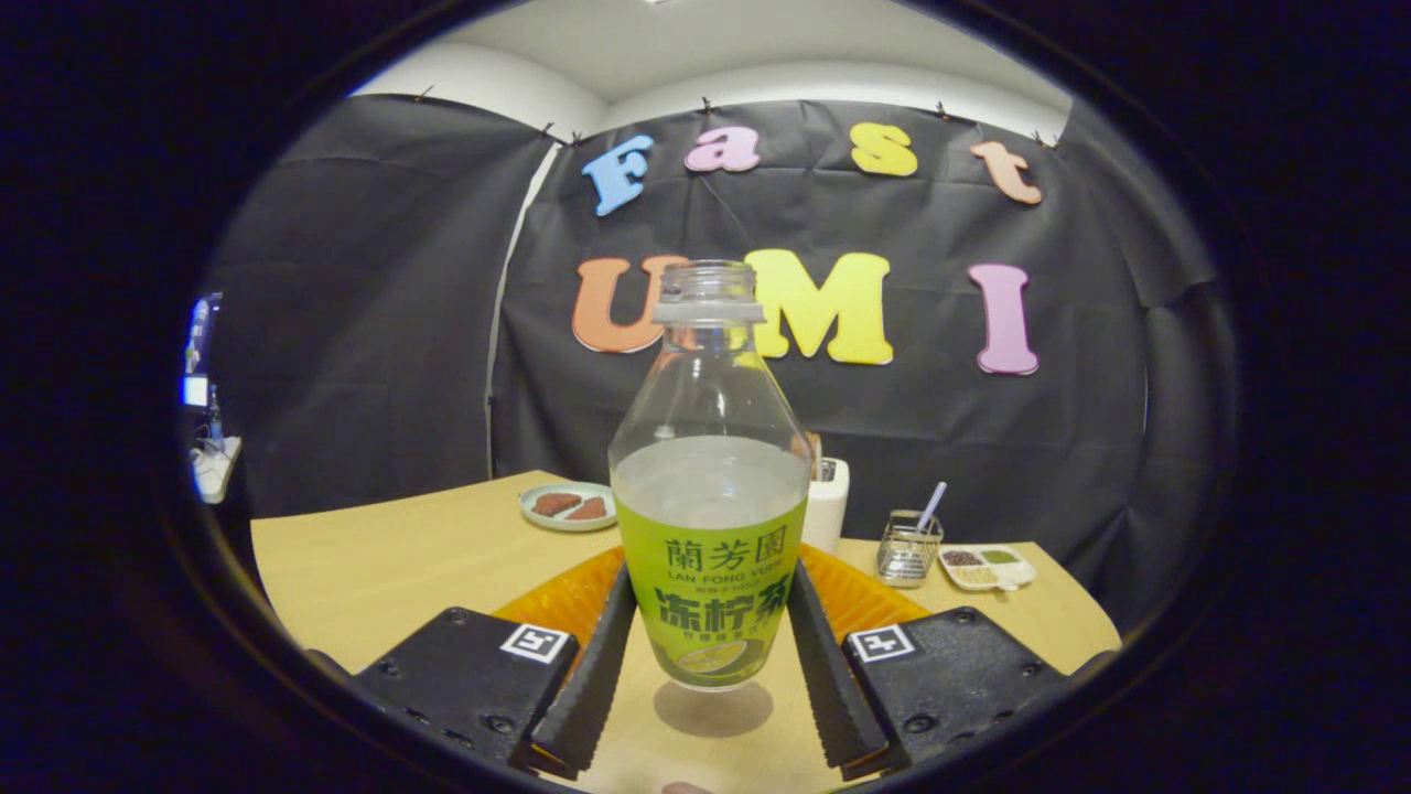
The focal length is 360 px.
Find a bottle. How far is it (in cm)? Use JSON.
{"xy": [708, 453], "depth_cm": 9.3}
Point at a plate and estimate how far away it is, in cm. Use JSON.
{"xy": [585, 489], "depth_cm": 63.9}
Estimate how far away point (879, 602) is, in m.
0.086
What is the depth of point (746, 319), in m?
0.101
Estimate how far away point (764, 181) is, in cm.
73.1
